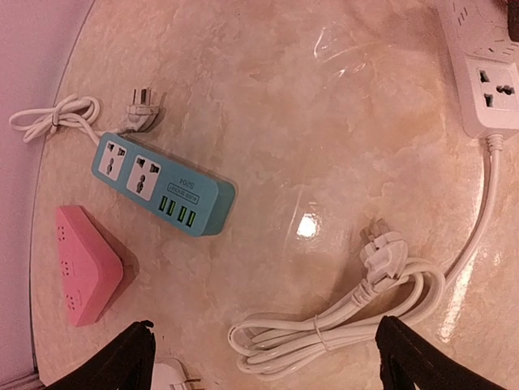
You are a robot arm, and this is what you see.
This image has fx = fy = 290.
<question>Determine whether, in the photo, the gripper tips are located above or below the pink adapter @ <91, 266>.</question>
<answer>In the photo, the gripper tips are below the pink adapter @ <91, 266>.</answer>
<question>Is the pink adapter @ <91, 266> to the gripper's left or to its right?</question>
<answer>For the pink adapter @ <91, 266>, it's left.</answer>
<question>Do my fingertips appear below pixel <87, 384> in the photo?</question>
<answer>No.</answer>
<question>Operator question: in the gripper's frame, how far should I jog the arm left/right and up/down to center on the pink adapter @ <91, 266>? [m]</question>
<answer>It's 0.166 metres left and 0.081 metres down.</answer>
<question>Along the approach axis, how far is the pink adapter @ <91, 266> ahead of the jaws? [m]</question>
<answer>Approx. 0.125 metres.</answer>
